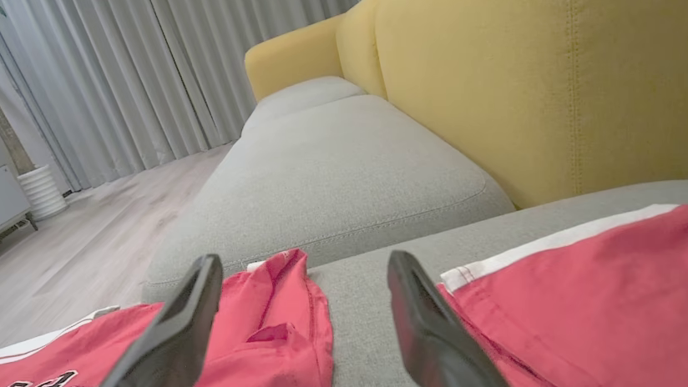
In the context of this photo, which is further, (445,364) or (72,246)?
(72,246)

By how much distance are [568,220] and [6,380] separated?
1.708 ft

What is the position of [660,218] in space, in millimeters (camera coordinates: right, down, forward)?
(189, 15, 262)

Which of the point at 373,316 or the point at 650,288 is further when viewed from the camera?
the point at 373,316

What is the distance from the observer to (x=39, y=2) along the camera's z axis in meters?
3.15

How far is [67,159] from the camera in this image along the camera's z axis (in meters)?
3.51

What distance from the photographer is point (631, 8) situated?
46.1 cm

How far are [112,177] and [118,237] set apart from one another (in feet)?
6.48

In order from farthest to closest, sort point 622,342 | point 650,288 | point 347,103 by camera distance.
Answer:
point 347,103
point 650,288
point 622,342

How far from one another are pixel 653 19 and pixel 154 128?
3.68 meters

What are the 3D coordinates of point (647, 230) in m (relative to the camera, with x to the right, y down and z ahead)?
(0.177, 0.022, 0.255)

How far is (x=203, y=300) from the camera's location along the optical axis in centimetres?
8.8

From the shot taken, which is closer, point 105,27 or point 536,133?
point 536,133

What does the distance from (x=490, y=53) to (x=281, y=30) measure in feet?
10.16

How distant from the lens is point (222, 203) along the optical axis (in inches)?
28.34

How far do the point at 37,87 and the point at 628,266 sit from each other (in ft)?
13.95

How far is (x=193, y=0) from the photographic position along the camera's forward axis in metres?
3.28

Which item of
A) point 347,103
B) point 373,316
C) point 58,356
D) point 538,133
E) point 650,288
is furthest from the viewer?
point 347,103

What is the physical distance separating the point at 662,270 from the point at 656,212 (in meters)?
0.06

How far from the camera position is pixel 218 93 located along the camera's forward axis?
11.532ft

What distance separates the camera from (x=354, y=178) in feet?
2.12

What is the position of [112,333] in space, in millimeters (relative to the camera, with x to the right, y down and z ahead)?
(-222, 134, 362)

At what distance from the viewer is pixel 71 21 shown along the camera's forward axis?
3.21 meters
